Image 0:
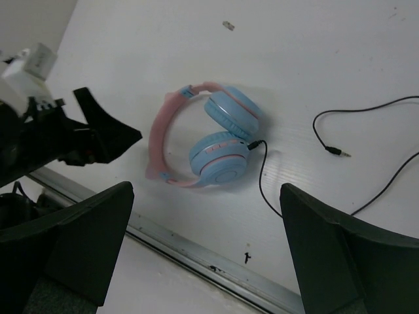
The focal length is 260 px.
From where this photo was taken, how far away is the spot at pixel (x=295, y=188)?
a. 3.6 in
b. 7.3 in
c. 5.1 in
c. 5.1 in
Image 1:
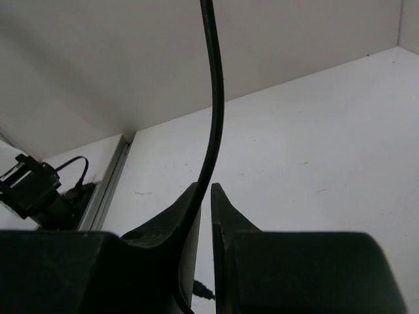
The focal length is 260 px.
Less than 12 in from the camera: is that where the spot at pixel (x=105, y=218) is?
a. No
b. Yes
a. No
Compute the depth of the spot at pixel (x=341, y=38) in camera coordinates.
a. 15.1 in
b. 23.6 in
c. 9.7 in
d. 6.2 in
b. 23.6 in
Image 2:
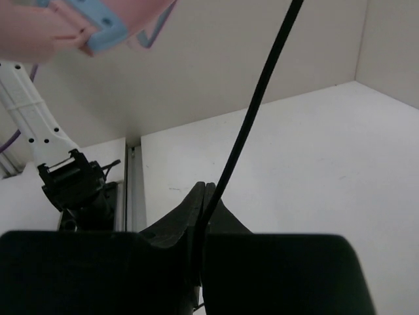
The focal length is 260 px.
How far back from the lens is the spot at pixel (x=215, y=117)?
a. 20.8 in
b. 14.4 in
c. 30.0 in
c. 30.0 in
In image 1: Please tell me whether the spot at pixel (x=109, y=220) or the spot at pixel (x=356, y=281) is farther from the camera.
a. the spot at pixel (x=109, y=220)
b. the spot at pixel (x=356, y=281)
a. the spot at pixel (x=109, y=220)
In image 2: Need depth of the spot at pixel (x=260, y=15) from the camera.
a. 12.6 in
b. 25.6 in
b. 25.6 in
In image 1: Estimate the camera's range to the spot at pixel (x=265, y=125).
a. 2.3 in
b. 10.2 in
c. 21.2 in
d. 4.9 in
c. 21.2 in
